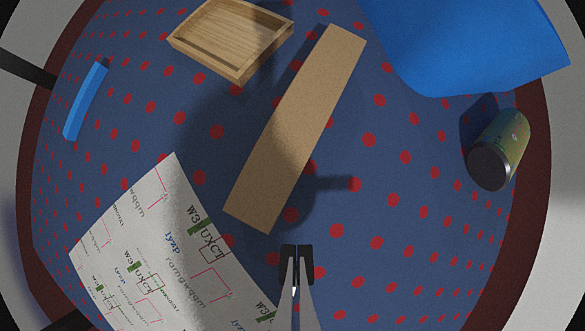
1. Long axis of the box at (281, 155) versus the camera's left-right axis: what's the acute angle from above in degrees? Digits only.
62
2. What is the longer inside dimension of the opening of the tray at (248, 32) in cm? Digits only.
10.1
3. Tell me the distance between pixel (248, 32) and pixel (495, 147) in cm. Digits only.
28.6
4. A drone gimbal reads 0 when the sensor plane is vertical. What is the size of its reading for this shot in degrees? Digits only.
86
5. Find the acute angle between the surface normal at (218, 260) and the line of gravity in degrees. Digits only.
0
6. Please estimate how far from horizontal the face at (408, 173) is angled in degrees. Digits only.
0
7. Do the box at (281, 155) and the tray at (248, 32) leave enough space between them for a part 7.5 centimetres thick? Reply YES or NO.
NO.
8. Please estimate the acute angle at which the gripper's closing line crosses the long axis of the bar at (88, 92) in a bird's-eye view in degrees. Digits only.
61
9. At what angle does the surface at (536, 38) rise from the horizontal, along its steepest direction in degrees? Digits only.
89
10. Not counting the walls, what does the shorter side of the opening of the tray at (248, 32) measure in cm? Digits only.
7.4
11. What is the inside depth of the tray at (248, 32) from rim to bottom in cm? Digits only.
1.2
